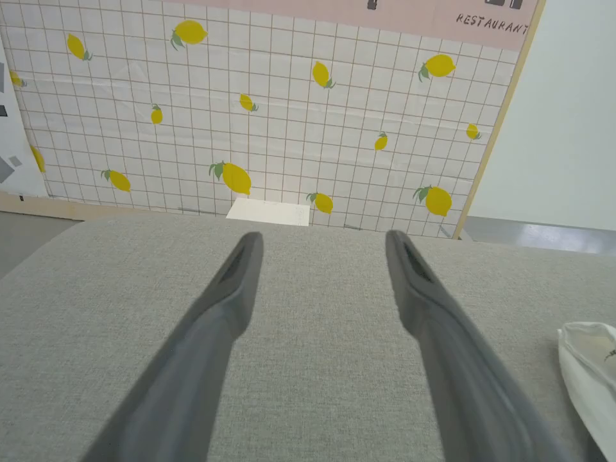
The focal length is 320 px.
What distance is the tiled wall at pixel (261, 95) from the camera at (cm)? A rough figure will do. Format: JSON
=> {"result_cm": 79}
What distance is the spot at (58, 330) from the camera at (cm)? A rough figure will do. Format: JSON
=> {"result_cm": 25}
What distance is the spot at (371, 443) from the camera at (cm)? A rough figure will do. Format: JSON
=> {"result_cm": 20}
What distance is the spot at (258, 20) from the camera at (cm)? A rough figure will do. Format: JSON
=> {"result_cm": 71}
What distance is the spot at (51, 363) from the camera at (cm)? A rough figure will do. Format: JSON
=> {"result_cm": 22}
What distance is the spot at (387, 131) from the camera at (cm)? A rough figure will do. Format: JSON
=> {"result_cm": 83}
